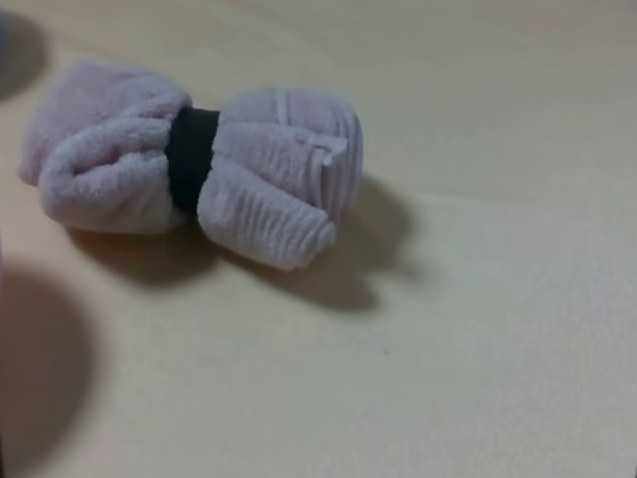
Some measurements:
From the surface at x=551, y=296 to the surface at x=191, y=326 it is 20.1cm.
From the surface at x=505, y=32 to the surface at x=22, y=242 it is 38.0cm.
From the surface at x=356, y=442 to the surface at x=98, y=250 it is 18.5cm.
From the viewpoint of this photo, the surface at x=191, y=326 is 44.8cm away.
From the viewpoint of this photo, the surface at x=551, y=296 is 47.5cm away.
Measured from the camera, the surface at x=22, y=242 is 47.8cm away.
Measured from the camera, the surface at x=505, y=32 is 63.3cm away.
